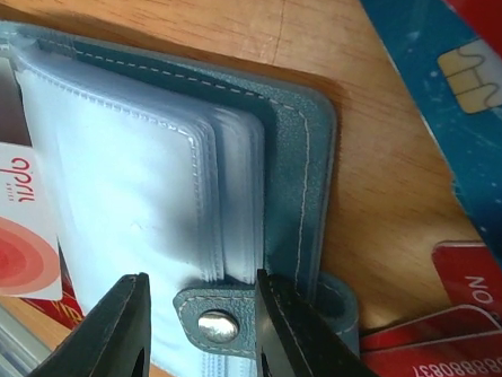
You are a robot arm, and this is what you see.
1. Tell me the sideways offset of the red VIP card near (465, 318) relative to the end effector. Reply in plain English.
4.4 cm right to line up with the red VIP card near (465, 318).
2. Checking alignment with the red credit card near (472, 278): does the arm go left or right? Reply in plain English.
Easy: right.
